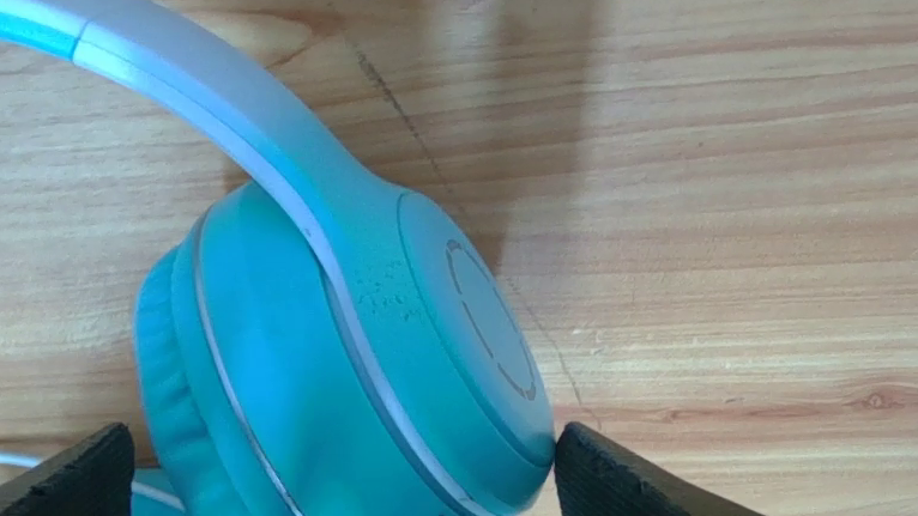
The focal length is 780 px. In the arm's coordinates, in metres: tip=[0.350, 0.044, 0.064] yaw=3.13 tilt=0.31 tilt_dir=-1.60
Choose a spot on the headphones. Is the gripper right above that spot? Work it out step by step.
Headphones: at (348, 414)
Going straight down, the gripper lands at: (348, 424)
Gap right in the picture ≈ 0.000 m
Gap up in the picture ≈ 0.023 m
Picture right, in the arm's axes = (cos(yaw), sin(yaw)) = (cos(3.13), sin(3.13)) = (-1.000, 0.012)
Picture up, in the arm's axes = (-sin(yaw), cos(yaw)) = (-0.012, -1.000)
Move = gap right × picture right + gap up × picture up = 0.000 × (-1.000, 0.012) + 0.023 × (-0.012, -1.000) = (0.000, -0.023) m
Target = tip + move = (0.350, 0.044) + (0.000, -0.023) = (0.350, 0.021) m
Distance to move = √(0.000² + (-0.023)²) = 0.023 m
Lined up (within 0.02 m)? 0.023 ≥ 0.02, so no
